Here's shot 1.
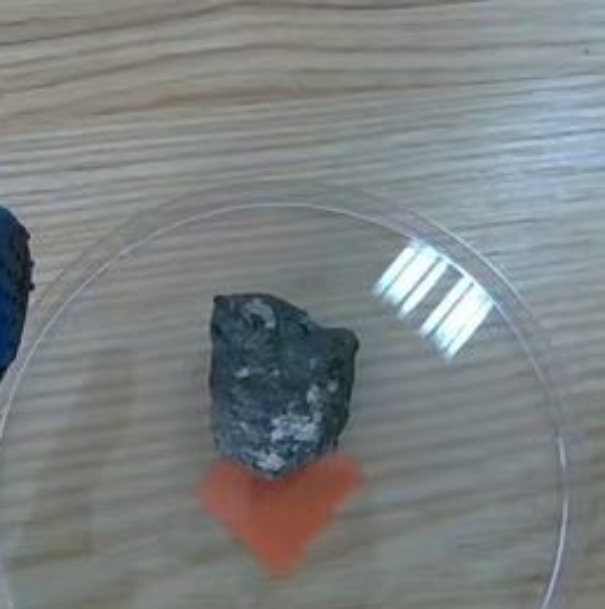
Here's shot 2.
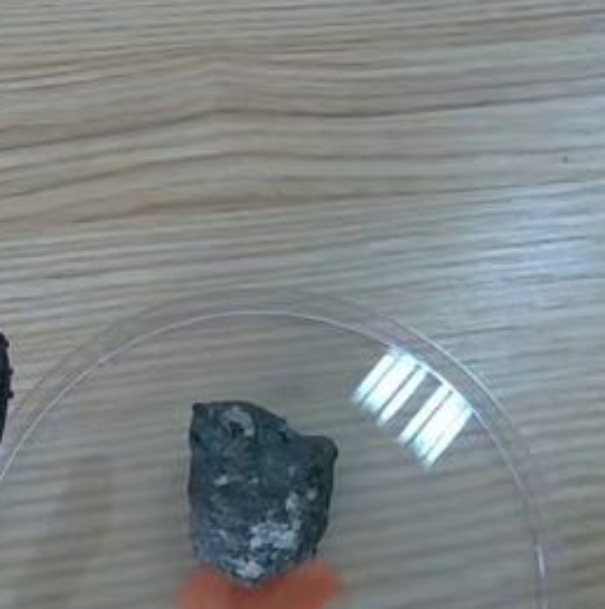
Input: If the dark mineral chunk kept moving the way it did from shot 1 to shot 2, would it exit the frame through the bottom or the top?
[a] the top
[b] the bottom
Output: b
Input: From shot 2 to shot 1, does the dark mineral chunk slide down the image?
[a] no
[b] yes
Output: a
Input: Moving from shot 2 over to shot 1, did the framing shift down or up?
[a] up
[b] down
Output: b
